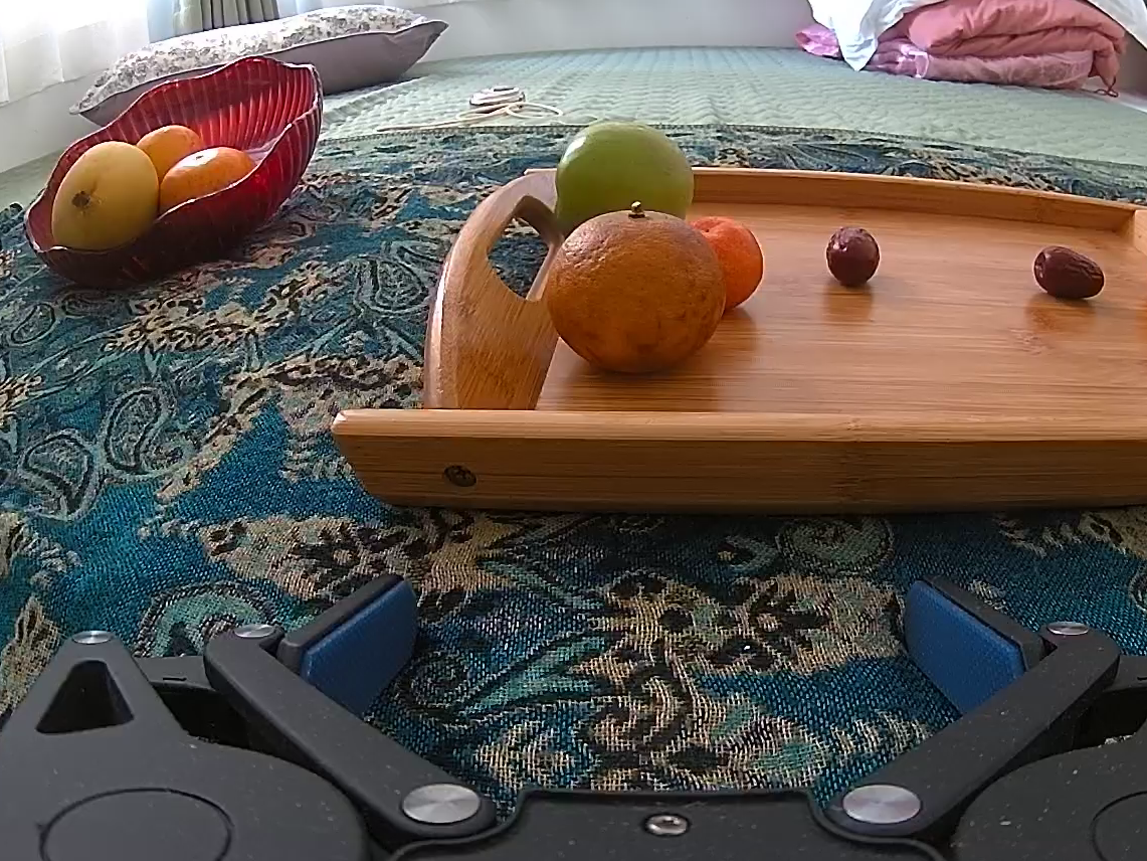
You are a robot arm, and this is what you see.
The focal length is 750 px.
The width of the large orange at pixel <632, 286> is 0.049 meters.
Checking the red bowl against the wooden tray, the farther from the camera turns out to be the red bowl.
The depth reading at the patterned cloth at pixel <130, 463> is 0.195 meters.
